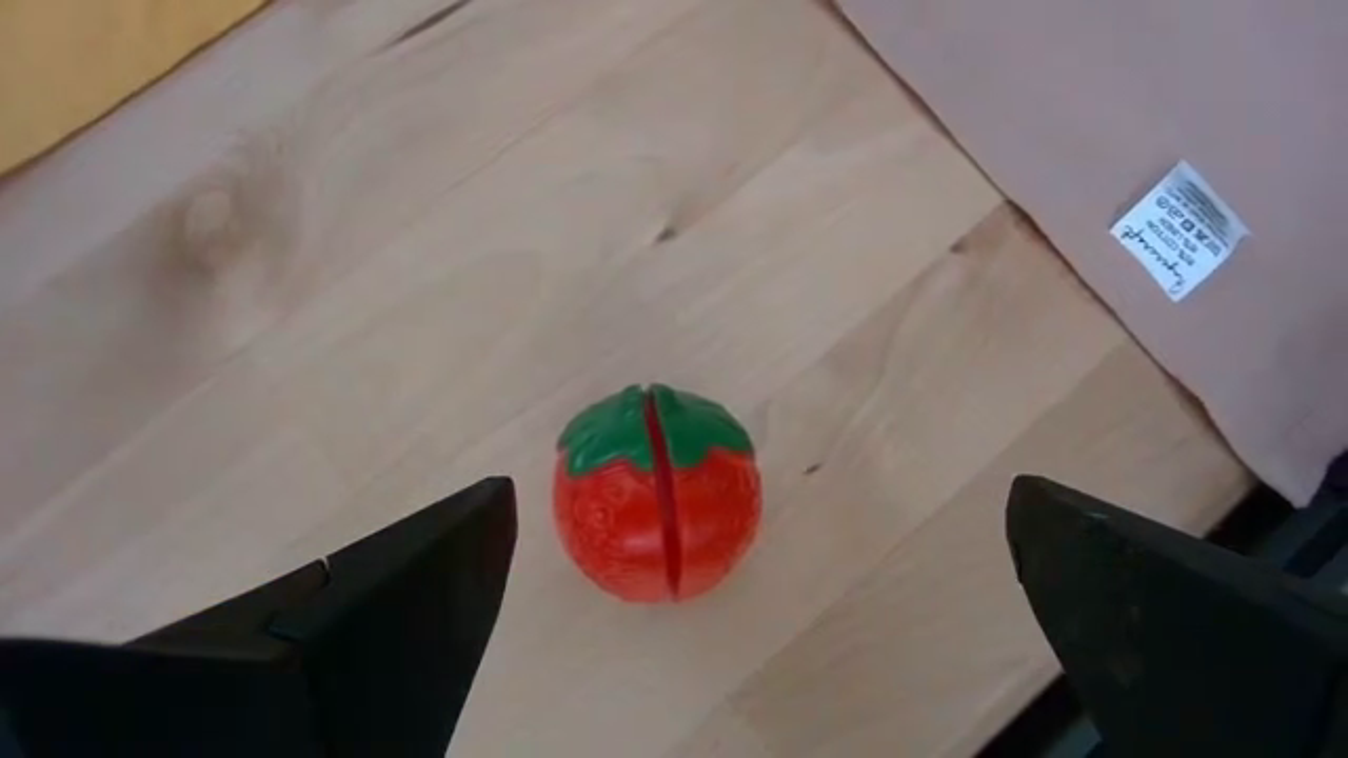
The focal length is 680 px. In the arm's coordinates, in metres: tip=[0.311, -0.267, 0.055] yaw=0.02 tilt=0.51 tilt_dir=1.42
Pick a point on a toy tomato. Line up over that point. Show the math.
Toy tomato: pixel (658, 497)
Where the gripper would land: (724, 503)
Offset right in the picture ≈ -0.013 m
Offset up in the picture ≈ 0.000 m
Picture right, in the arm's axes = (cos(yaw), sin(yaw)) = (cos(0.02), sin(0.02)) = (1.000, 0.020)
Picture up, in the arm's axes = (-sin(yaw), cos(yaw)) = (-0.020, 1.000)
Move = offset right × picture right + offset up × picture up = -0.013 × (1.000, 0.020) + 0.000 × (-0.020, 1.000) = (-0.013, 0.000) m
Goal = tip + move = (0.311, -0.267) + (-0.013, 0.000) = (0.298, -0.267) m
Distance to move = √((-0.013)² + 0.000²) = 0.013 m
Lined up to begin with (within 0.02 m)? 0.013 < 0.02, so yes
